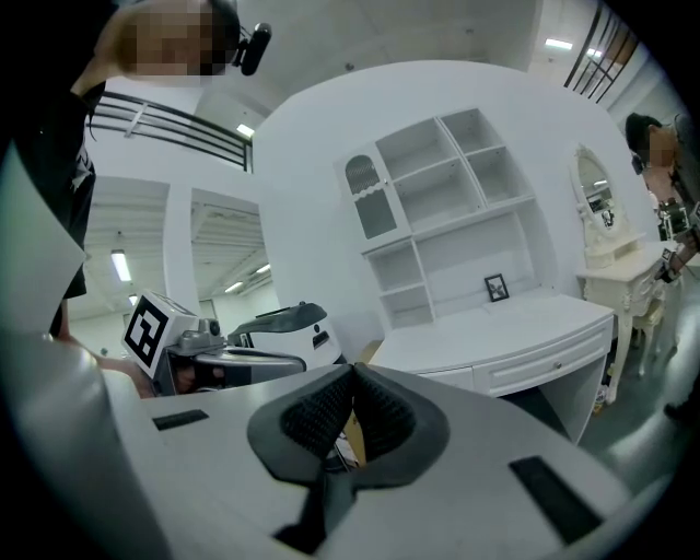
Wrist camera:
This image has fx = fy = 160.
Compared with the point at (305,182), is the point at (462,158) closer to the camera? Write 1 for yes and 0 for no.
=> 1
What's the length of the vector from the point at (479,235) to the point at (450,342)?
=> 72 centimetres.
How much distance separates the camera from the point at (230,351)?
=> 17 centimetres.
